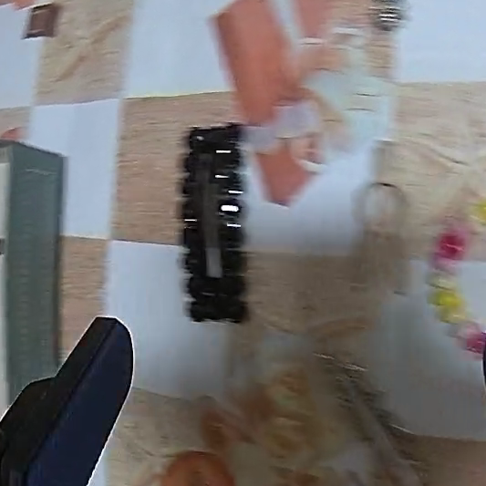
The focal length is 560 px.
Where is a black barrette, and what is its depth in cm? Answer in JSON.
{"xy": [216, 224], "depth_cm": 22.4}
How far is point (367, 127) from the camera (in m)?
0.213
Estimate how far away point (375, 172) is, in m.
0.209
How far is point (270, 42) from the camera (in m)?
0.232
